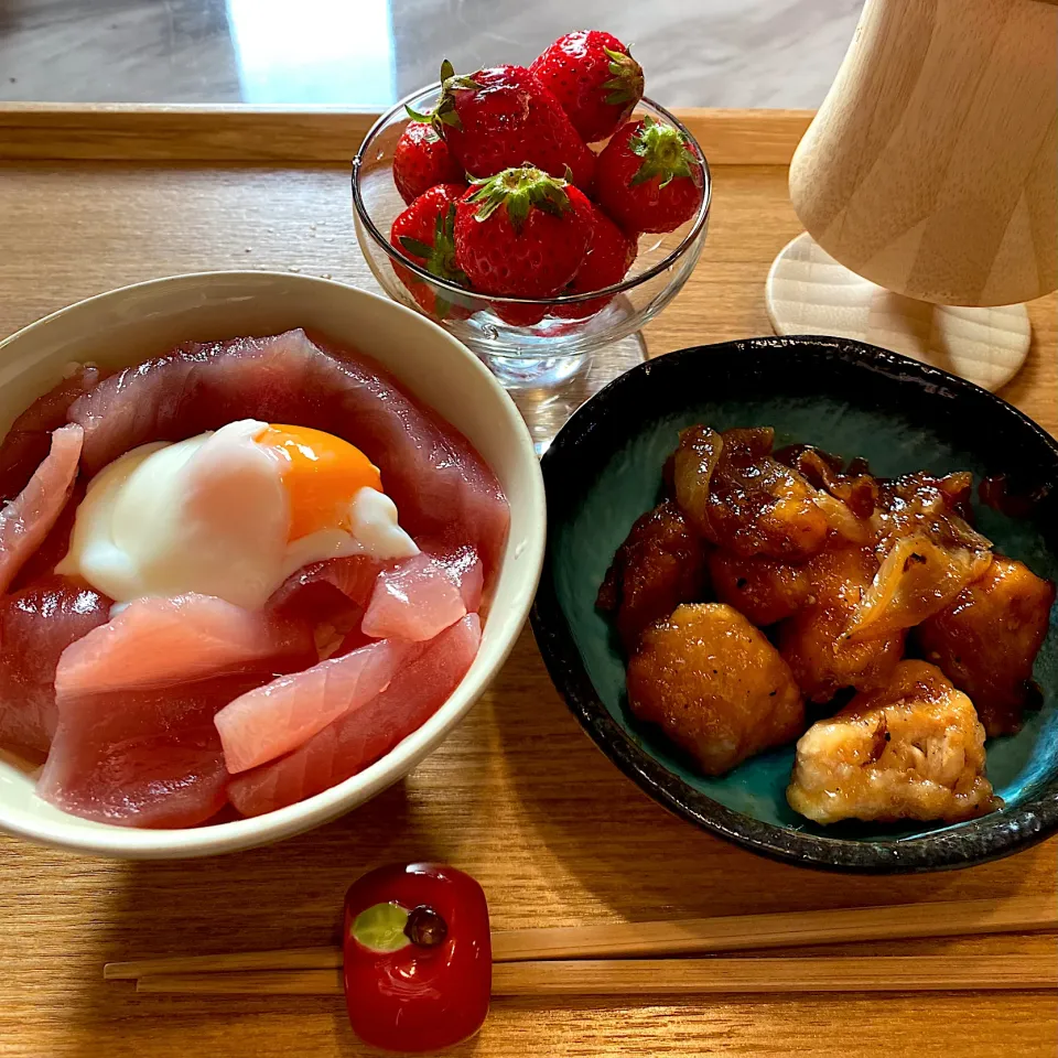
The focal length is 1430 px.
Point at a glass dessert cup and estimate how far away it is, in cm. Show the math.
Pixel: (558, 335)
Endpoints: (353, 200), (644, 348)
Apparent size = sqrt((644 - 353)^2 + (348 - 200)^2) = 326 px
Actual size ≈ 8.4 cm
Depth = focal length * actual size / apparent size = 1430 * 8.4 / 326 = 36.8 cm
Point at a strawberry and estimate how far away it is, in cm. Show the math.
Pixel: (507, 123)
Endpoints: (441, 97), (593, 161)
Apparent size = sqrt((593 - 441)^2 + (161 - 97)^2) = 165 px
Actual size ≈ 4.0 cm
Depth = focal length * actual size / apparent size = 1430 * 4.0 / 165 = 34.7 cm
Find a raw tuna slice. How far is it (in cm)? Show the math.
Pixel: (308, 400)
Endpoints: (99, 384), (496, 483)
Apparent size = sqrt((496 - 99)^2 + (483 - 384)^2) = 409 px
Actual size ≈ 8.9 cm
Depth = focal length * actual size / apparent size = 1430 * 8.9 / 409 = 31.1 cm
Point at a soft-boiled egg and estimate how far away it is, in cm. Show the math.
Pixel: (229, 515)
Endpoints: (71, 538), (385, 495)
Apparent size = sqrt((385 - 71)^2 + (538 - 495)^2) = 317 px
Actual size ≈ 6.5 cm
Depth = focal length * actual size / apparent size = 1430 * 6.5 / 317 = 29.3 cm
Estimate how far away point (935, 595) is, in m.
0.327
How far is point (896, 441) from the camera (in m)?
0.367
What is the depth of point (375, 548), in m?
0.296
